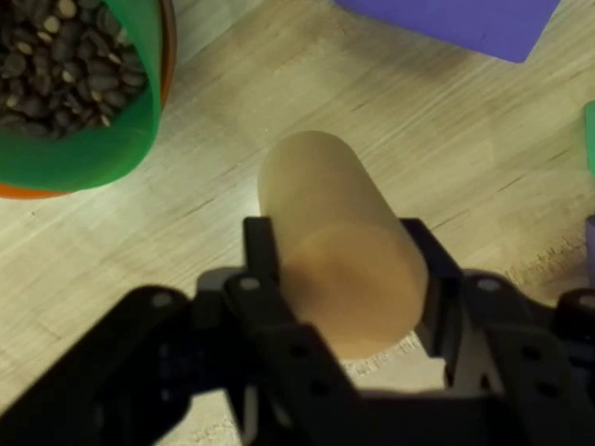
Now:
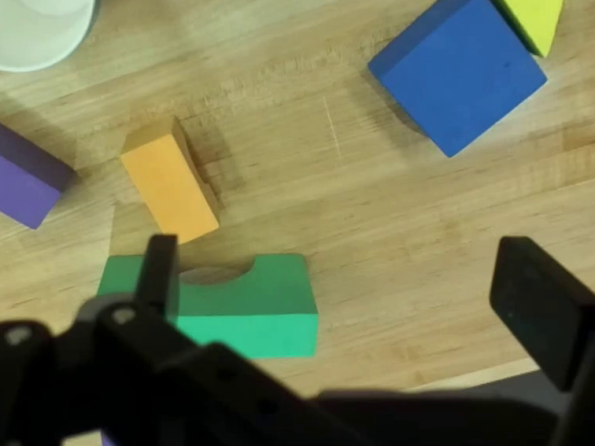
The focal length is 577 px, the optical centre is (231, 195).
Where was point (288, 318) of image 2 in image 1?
out of view
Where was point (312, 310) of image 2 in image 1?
out of view
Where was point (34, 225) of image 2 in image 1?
[520, 57]
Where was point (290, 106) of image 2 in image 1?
out of view
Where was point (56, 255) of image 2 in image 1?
[493, 129]
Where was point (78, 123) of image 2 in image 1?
out of view
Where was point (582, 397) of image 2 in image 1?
on the gripper
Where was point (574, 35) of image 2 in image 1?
out of view
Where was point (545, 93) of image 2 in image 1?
out of view
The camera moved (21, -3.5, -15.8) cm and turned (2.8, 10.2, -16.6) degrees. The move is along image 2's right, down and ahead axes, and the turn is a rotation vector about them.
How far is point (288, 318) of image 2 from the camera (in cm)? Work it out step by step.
Same point in image 1: out of view, so can't triangulate
Depth by eye ~ 38.2 cm
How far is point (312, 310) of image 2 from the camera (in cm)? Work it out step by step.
Same point in image 1: out of view, so can't triangulate
Depth by eye ~ 38.5 cm
